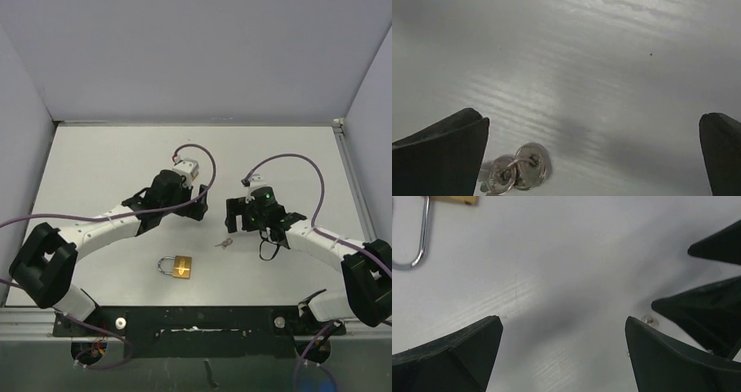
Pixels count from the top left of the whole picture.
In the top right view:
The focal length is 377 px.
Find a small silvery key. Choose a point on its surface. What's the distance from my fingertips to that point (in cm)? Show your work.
Where the fingertips would meet: pixel (591, 116), depth ≈ 14.9 cm
Small silvery key: pixel (516, 169), depth ≈ 20.4 cm
Ahead = object depth - fingertip depth = 20.4 - 14.9 = 5.5 cm
Right of the fingertips ≈ -4.2 cm
Down from the fingertips ≈ 3.6 cm
Distance = √(ahead² + right² + down²) = √(5.5² + (-4.2)² + 3.6²) = 7.8 cm
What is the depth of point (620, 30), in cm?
19.2
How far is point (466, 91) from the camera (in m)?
0.210
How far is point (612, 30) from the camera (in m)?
0.193
